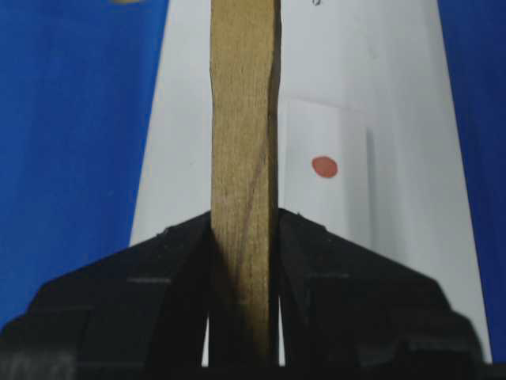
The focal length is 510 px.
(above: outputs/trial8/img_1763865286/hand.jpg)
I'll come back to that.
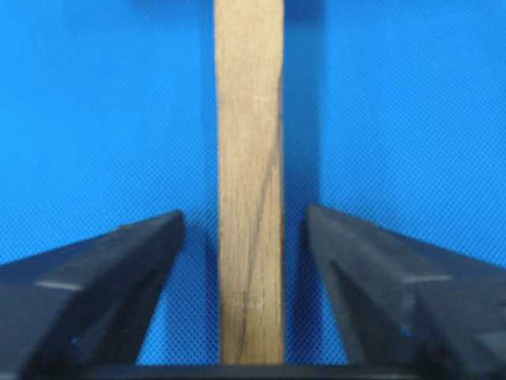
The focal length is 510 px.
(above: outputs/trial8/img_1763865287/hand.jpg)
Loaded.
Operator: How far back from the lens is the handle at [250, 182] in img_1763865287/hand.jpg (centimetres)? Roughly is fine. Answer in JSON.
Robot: {"answer_cm": 13}
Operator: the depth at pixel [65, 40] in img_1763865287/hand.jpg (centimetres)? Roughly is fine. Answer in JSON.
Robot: {"answer_cm": 17}
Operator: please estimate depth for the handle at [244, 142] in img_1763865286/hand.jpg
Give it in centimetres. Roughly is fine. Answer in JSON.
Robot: {"answer_cm": 13}
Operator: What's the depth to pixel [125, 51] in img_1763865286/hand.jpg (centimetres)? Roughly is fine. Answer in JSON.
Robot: {"answer_cm": 34}
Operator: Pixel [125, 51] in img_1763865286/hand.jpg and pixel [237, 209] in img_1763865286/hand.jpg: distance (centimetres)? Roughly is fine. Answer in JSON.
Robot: {"answer_cm": 25}
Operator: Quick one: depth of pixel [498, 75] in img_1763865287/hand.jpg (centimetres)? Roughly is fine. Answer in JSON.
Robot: {"answer_cm": 16}
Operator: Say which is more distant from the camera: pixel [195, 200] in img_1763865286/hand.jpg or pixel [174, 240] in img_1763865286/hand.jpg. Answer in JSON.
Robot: {"answer": "pixel [195, 200] in img_1763865286/hand.jpg"}
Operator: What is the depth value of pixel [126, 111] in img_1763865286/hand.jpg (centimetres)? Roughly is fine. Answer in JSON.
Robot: {"answer_cm": 32}
